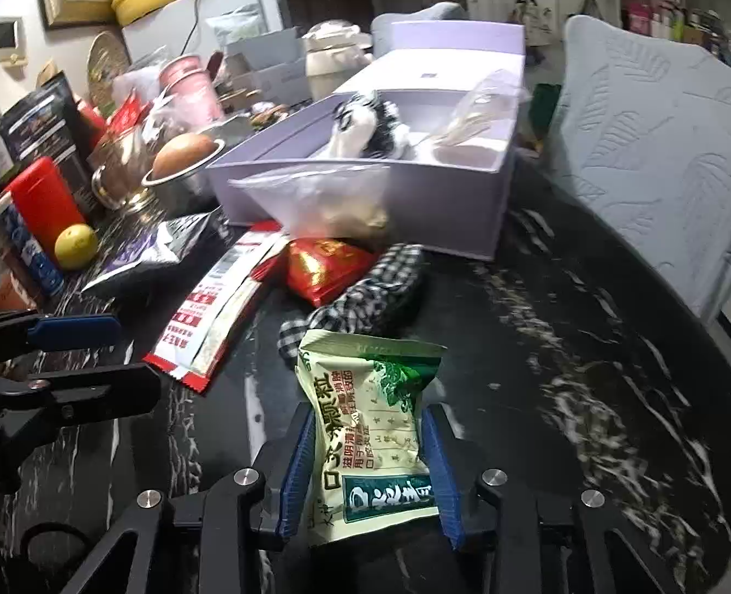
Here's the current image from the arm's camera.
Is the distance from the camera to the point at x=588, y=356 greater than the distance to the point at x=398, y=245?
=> No.
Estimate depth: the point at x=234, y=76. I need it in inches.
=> 21.8 inches.
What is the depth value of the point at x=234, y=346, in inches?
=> 7.0 inches.
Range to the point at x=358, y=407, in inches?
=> 4.3 inches.
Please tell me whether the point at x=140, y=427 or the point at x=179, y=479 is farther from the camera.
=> The point at x=140, y=427.
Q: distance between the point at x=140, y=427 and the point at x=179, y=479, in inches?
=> 1.8 inches.
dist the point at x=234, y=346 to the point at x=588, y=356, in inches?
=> 7.4 inches.
